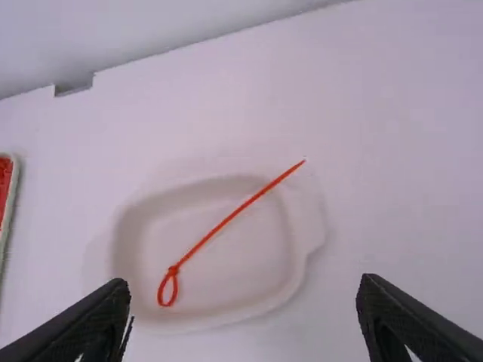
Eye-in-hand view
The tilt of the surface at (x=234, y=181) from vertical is 24 degrees.
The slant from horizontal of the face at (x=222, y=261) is 1 degree.
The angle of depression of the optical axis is 64 degrees.
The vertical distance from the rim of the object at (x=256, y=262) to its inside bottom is 1.5 inches.
